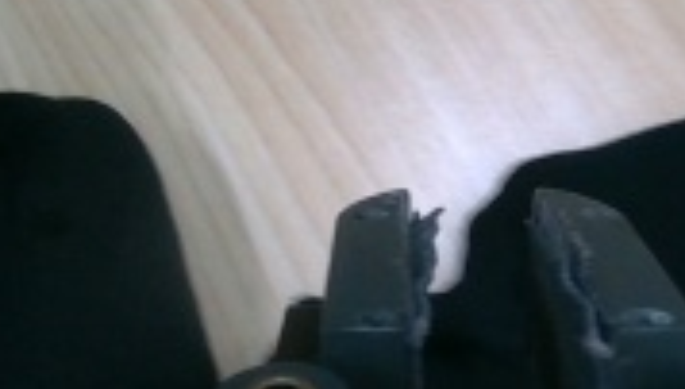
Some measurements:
How far from the camera would you say the larger sock located at (x=13, y=317) is? Answer in a sentence. -> The larger sock located at (x=13, y=317) has a depth from the camera of 17.1 centimeters.
is point (x=217, y=294) closer than 13 centimeters to the camera -> no
what is distance of point (x=228, y=363) to the camera
Answer in a sentence. -> From the viewpoint of this photo, point (x=228, y=363) is 17.6 centimeters away.
Do you think point (x=352, y=13) or point (x=459, y=271) is closer to the camera? Answer in a sentence. -> Between point (x=352, y=13) and point (x=459, y=271), the one closer to the camera is point (x=459, y=271).
What's the depth to point (x=163, y=221)? Answer in a sentence. -> The distance from the camera to point (x=163, y=221) is 18.0 centimeters.
What distance is there between the larger sock located at (x=13, y=317) and point (x=663, y=102)? Answer in a sentence. -> The actual distance between the larger sock located at (x=13, y=317) and point (x=663, y=102) is close to 14.5 centimeters.
How far is point (x=9, y=333) from where the picture was taken? Answer in a sentence. -> The distance between the camera and point (x=9, y=333) comes out to 16.9 centimeters.
Compute the norm of the vector from point (x=9, y=333) to point (x=352, y=13). Answer in a sentence. -> Point (x=352, y=13) lies at a distance from point (x=9, y=333) of about 10.6 centimeters.
